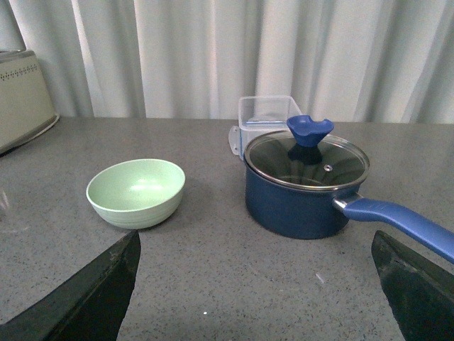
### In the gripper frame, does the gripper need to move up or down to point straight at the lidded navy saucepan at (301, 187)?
Down

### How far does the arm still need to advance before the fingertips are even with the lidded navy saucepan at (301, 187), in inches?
7.9 inches

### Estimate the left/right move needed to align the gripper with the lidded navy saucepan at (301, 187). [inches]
Right: 3.1 inches

